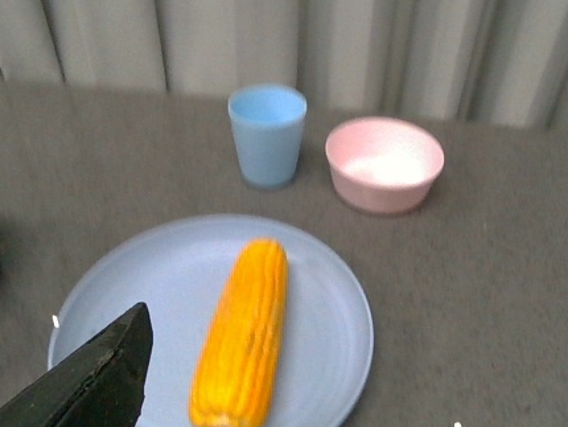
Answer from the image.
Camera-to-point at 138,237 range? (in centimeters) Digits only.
44.5

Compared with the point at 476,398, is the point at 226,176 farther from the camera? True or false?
true

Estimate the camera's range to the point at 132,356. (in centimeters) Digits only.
9.2

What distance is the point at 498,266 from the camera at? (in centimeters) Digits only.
46.4

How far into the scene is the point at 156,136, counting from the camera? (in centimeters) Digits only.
62.1

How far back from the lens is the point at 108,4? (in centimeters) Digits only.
63.2

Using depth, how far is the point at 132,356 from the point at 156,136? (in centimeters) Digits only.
55.5

